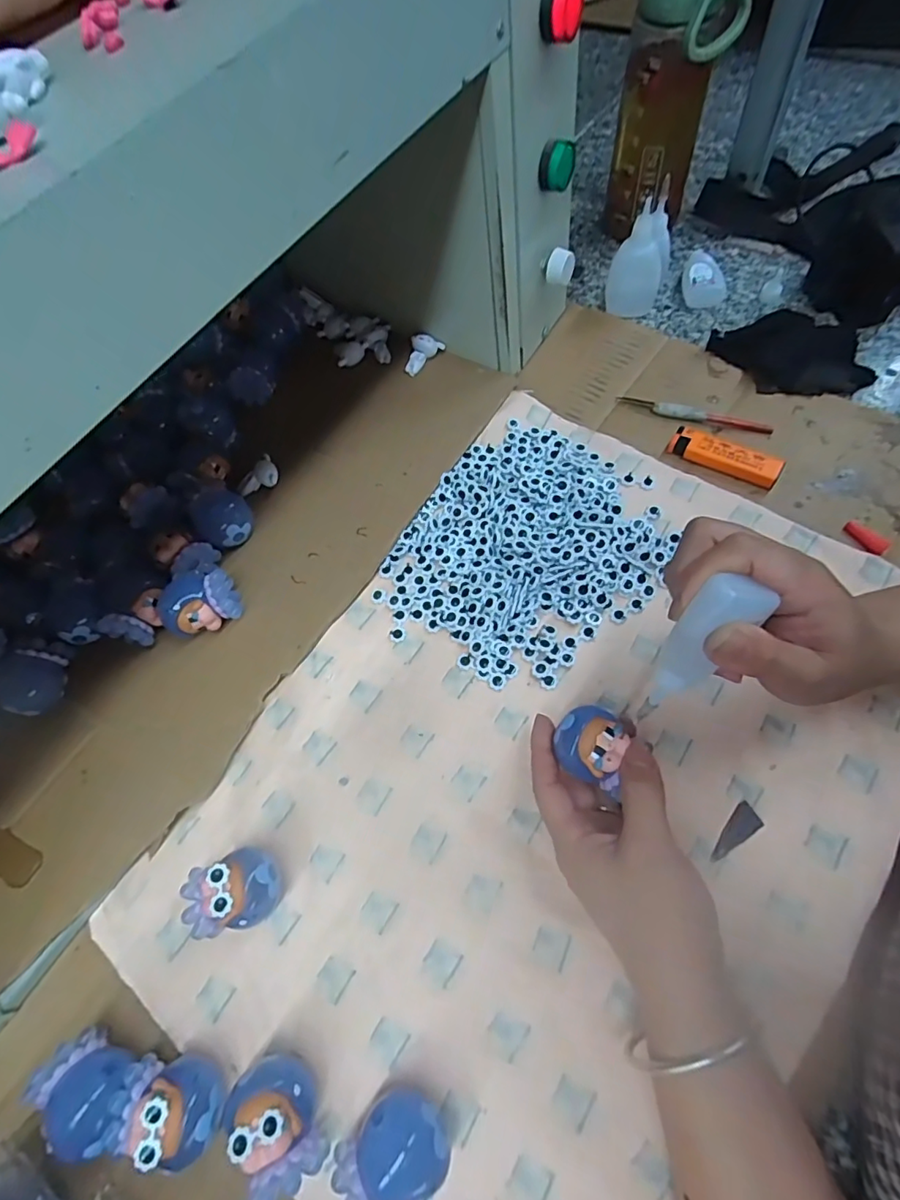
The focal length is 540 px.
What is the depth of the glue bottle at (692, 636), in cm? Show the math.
Edges: (637, 716), (768, 588)
Real size ≈ 8.1 cm
Size in the image = sqrt((768 - 637)^2 + (716 - 588)^2) = 183 px
Depth = focal length * real size / size in the image = 540 * 8.1 / 183 = 23.9 cm
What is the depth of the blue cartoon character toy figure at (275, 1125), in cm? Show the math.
Edges: (276, 1052), (275, 1199)
Real size ≈ 7.1 cm
Size in the image = sqrt((276 - 275)^2 + (1199 - 1052)^2) = 147 px
Depth = focal length * real size / size in the image = 540 * 7.1 / 147 = 26.1 cm
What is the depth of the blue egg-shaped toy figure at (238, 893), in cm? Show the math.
Edges: (179, 893), (284, 893)
Real size ≈ 6.0 cm
Size in the image = 284 - 179 = 105 px
Depth = focal length * real size / size in the image = 540 * 6.0 / 105 = 30.9 cm
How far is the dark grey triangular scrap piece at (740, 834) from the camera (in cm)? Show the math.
Edges: (711, 860), (760, 817)
Real size ≈ 3.7 cm
Size in the image = sqrt((760 - 711)^2 + (860 - 817)^2) = 65 px
Depth = focal length * real size / size in the image = 540 * 3.7 / 65 = 30.7 cm
